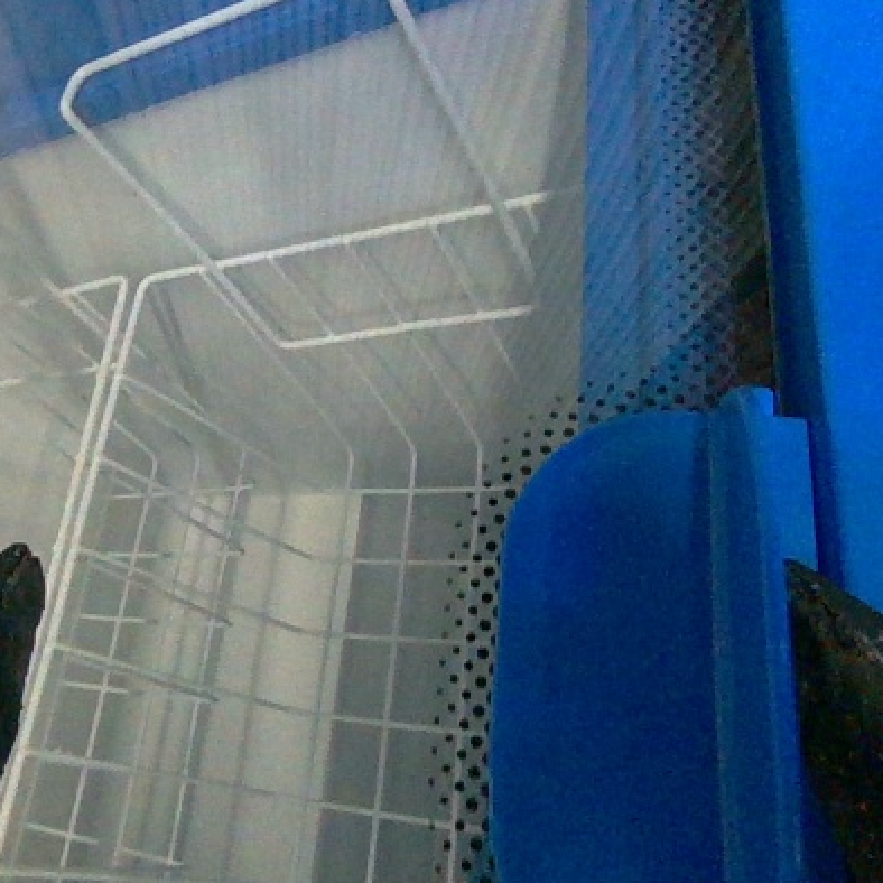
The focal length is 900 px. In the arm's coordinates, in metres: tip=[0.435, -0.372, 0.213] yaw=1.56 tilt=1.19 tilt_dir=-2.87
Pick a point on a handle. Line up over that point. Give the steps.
Handle: at (630, 675)
Where the gripper would land: (492, 646)
Gap right in the image ≈ 0.018 m
Gap up in the image ≈ -0.007 m
Image right, in the arm's axes = (cos(yaw), sin(yaw)) = (cos(1.56), sin(1.56)) = (0.011, 1.000)
Image up, in the arm's axes = (-sin(yaw), cos(yaw)) = (-1.000, 0.011)
Move = gap right × image right + gap up × image up = 0.018 × (0.011, 1.000) + (-0.007) × (-1.000, 0.011) = (0.007, 0.018) m
Target = tip + move = (0.435, -0.372) + (0.007, 0.018) = (0.442, -0.354) m
Length of the move = √(0.007² + 0.018²) = 0.019 m
Lined up before the move (within 0.02 m)? 0.019 < 0.02, so yes
